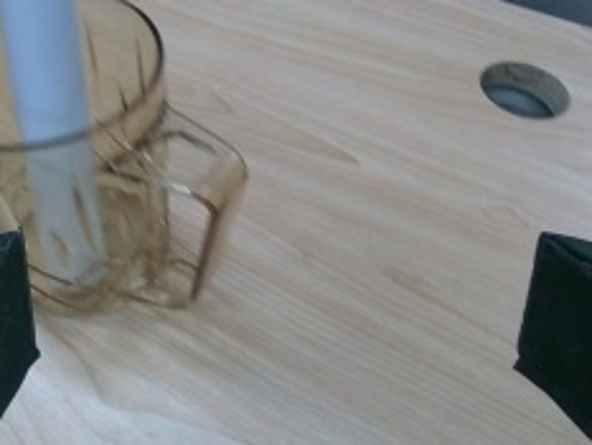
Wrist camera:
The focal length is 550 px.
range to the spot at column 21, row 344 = 0.081 metres
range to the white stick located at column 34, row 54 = 0.162 metres
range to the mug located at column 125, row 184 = 0.162 metres
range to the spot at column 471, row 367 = 0.225 metres
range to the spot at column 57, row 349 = 0.204 metres
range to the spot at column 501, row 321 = 0.239 metres
